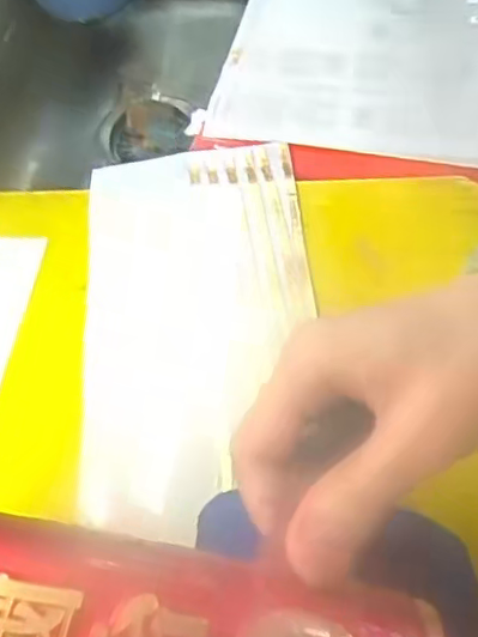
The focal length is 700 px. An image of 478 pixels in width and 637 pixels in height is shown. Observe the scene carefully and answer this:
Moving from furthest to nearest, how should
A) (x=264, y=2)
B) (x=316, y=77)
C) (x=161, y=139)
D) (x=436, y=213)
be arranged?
(x=161, y=139), (x=264, y=2), (x=316, y=77), (x=436, y=213)

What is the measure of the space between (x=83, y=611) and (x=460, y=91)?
1.412 ft

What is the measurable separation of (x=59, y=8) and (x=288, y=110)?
345 mm

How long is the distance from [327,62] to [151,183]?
0.558 ft

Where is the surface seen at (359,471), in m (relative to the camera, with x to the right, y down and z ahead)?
(0.038, 0.048, 0.220)

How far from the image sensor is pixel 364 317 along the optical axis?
0.240 metres

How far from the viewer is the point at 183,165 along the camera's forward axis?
46.8 centimetres

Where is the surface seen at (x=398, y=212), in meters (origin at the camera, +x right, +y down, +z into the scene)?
(0.095, -0.063, 0.417)

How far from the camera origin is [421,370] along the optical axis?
0.726 feet

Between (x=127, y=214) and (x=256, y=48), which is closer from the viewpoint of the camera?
(x=127, y=214)

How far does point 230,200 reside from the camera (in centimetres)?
45.2

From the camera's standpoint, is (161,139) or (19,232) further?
(161,139)

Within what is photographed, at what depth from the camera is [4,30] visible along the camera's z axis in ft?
2.327

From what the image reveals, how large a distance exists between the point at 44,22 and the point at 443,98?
17.19 inches

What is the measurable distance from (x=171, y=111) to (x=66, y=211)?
0.261 metres

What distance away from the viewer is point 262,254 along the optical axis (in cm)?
41.5

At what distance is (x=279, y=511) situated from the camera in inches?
9.31

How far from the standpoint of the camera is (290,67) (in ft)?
1.731

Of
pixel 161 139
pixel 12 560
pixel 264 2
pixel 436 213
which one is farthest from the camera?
pixel 161 139

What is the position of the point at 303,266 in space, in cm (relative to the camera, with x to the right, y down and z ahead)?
(3.8, -3.1, 40.9)

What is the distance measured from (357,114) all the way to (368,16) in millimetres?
118

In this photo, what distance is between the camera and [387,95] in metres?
0.495

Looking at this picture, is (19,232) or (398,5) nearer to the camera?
(19,232)
